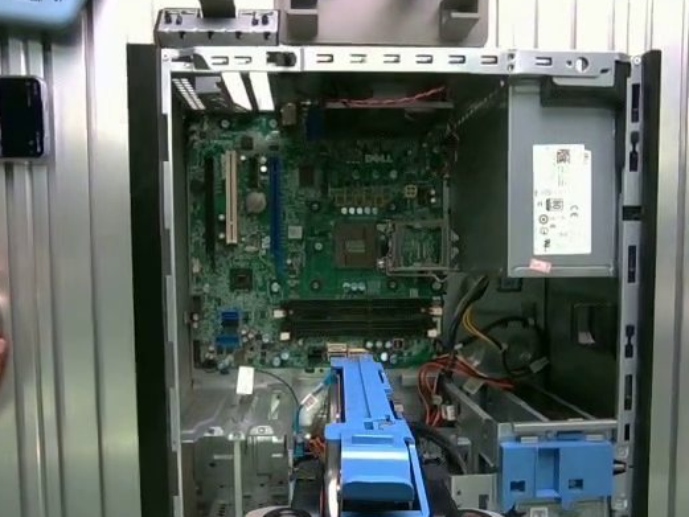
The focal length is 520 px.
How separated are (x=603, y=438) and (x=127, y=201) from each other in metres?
0.458

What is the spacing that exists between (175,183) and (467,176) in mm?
247

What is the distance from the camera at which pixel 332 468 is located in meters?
0.136

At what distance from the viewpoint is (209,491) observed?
0.508 metres

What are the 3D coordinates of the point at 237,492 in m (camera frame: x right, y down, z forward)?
(-0.077, 0.168, 0.365)

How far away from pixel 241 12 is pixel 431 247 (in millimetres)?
261

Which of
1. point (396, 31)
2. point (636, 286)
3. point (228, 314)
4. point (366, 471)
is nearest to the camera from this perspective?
point (366, 471)

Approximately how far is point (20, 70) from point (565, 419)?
0.573 m

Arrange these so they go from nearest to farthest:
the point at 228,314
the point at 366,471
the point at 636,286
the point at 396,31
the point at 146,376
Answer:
1. the point at 366,471
2. the point at 146,376
3. the point at 636,286
4. the point at 228,314
5. the point at 396,31

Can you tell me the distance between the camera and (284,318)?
496mm

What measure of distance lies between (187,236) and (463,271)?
0.258 m

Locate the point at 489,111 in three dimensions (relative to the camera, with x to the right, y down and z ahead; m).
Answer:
(0.112, -0.112, 0.409)

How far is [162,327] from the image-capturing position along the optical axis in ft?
1.118

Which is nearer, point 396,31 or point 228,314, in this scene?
point 228,314

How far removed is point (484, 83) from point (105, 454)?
0.486m

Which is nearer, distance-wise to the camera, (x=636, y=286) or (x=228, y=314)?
(x=636, y=286)

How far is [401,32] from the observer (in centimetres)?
51.9

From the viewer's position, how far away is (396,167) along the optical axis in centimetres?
50.6

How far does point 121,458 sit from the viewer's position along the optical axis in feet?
1.667

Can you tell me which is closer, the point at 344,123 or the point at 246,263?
the point at 344,123

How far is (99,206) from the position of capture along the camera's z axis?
503mm

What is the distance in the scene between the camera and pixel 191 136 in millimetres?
490

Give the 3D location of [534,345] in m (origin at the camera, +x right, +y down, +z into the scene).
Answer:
(0.190, 0.088, 0.523)
